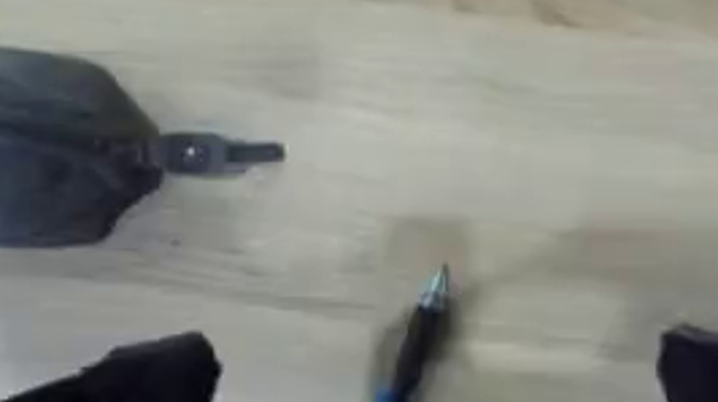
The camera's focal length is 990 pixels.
Query: Estimate the camera's range to the spot at pixel <708, 12>. (in mm) Answer in a sentence.
Result: The photo places the spot at pixel <708, 12> at a depth of 409 millimetres.
Query: From the camera, how far is the spot at pixel <595, 322> (mm)? Answer in a sentence.
Result: The z-distance from the camera to the spot at pixel <595, 322> is 404 millimetres.
Query: Quick check: how far is the spot at pixel <708, 12> from the spot at pixel <592, 138> (mm)? Answer in a sentence.
Result: A string stretched from the spot at pixel <708, 12> to the spot at pixel <592, 138> would measure 71 millimetres.
Query: Would the spot at pixel <684, 311> be more than 300 millimetres from the camera in this shot? Answer yes or no.
Result: yes
Query: Give me the range from the camera to the spot at pixel <581, 82>. (in mm) Answer in a sentence.
Result: Relative to the camera, the spot at pixel <581, 82> sits at a depth of 414 millimetres.
Query: Report the depth value at the spot at pixel <592, 138>. (in mm) Answer in a sentence.
Result: The camera is separated from the spot at pixel <592, 138> by 411 millimetres.
Query: Report the depth value at the spot at pixel <357, 281>. (in mm) Answer in a sentence.
Result: The range from the camera to the spot at pixel <357, 281> is 419 millimetres.
